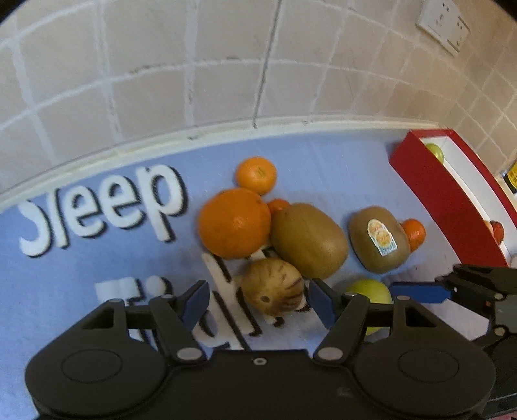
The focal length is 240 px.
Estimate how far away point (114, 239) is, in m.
0.18
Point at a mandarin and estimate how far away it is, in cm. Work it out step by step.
Pixel: (256, 174)
Endpoints: (237, 166), (276, 182)
Span in the image = sqrt((276 - 237)**2 + (182 - 166)**2) = 42 px
Physical span ~ 3.9 cm
Distance = focal length * physical span / span in the image = 240 * 3.9 / 42 = 22.3 cm
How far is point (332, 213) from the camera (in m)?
0.24
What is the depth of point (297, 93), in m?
0.24
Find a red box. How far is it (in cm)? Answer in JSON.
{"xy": [445, 197], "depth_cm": 25.0}
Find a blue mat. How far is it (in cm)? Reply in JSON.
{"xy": [96, 258], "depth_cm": 17.0}
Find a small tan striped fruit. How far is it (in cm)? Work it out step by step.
Pixel: (273, 287)
Endpoints: (246, 273), (301, 300)
Span in the image = sqrt((301 - 246)**2 + (300 - 273)**2) = 61 px
Physical span ~ 4.3 cm
Distance = focal length * physical span / span in the image = 240 * 4.3 / 61 = 16.9 cm
